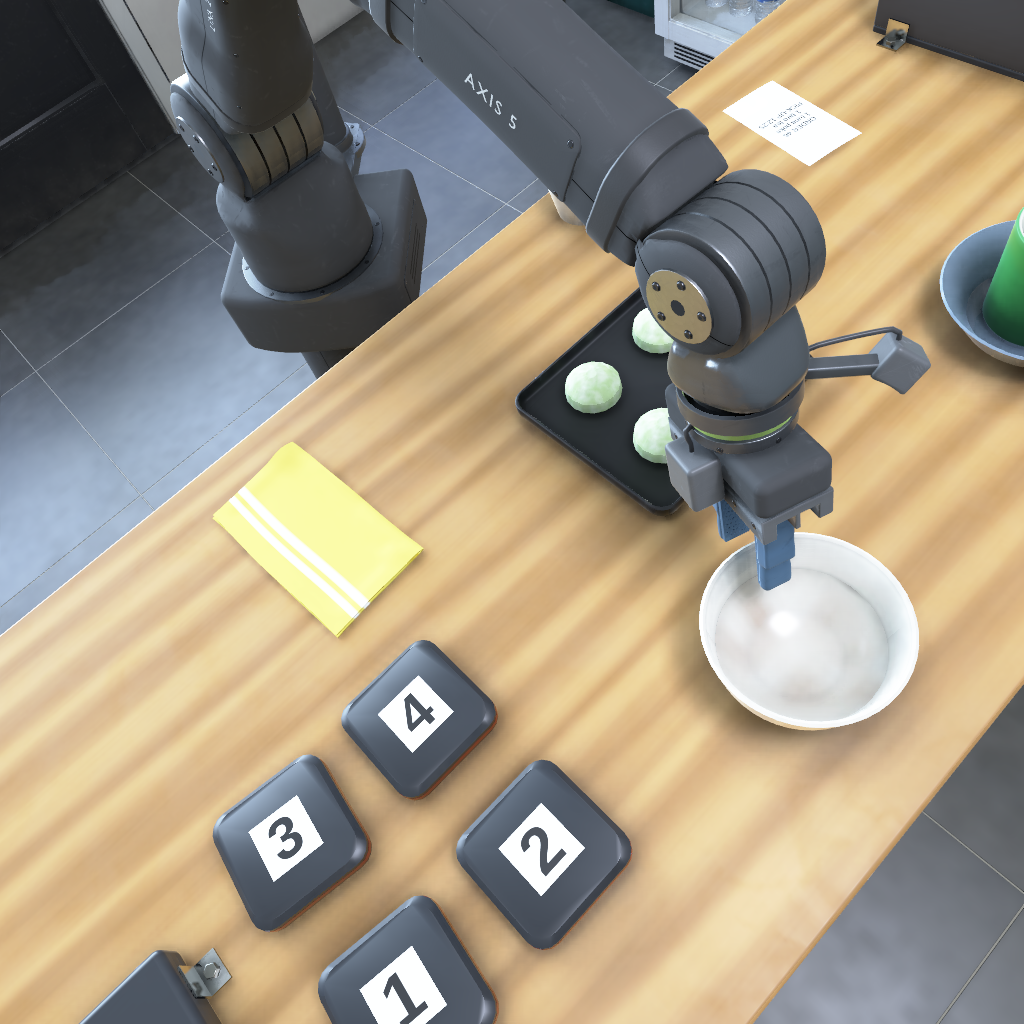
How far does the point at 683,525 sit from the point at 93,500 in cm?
172.8

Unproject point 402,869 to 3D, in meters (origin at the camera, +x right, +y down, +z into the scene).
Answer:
(-0.075, 0.244, 0.568)

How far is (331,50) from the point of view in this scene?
2771mm

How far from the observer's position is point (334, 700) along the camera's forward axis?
0.638 m

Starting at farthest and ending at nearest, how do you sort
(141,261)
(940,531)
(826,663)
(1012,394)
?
(141,261), (1012,394), (940,531), (826,663)

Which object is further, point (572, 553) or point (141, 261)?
point (141, 261)

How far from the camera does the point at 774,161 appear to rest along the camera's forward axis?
2.786 feet

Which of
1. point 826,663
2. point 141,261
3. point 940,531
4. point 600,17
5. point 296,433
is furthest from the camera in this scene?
point 600,17

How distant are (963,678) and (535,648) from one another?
297mm

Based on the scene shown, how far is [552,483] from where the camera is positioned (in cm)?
70.2

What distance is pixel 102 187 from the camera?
2613mm

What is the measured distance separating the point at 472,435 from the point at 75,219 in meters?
2.373

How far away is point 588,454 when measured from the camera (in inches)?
27.82

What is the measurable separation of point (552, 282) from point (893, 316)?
31.2cm

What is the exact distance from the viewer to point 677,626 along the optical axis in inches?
24.41

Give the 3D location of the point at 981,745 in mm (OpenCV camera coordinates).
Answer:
(774, 385, 1371)

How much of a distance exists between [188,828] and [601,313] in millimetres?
558

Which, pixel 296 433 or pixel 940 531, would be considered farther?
pixel 296 433

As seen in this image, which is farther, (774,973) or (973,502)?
(973,502)

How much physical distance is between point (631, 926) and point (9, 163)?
2731mm

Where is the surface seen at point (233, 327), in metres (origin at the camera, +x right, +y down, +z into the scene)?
(-0.731, -0.484, 2.184)

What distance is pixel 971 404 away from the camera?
2.199 ft

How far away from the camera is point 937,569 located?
0.607 metres
